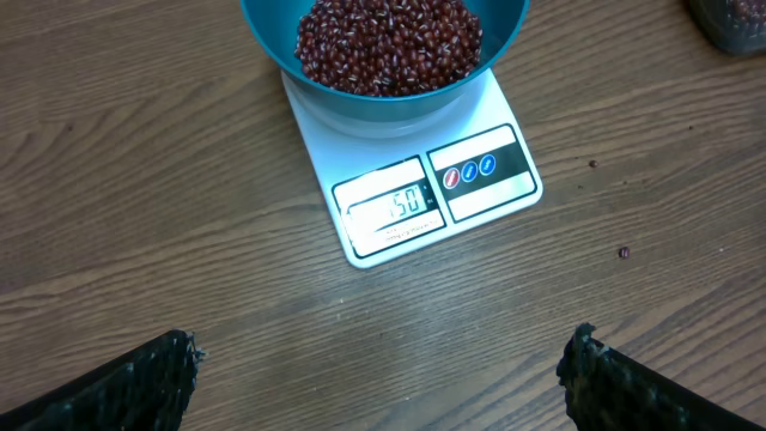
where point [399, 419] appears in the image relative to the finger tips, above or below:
below
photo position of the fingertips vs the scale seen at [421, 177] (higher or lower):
lower
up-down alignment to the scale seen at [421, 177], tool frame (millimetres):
down 26
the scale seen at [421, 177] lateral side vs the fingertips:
right
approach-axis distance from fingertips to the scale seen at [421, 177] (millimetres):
193
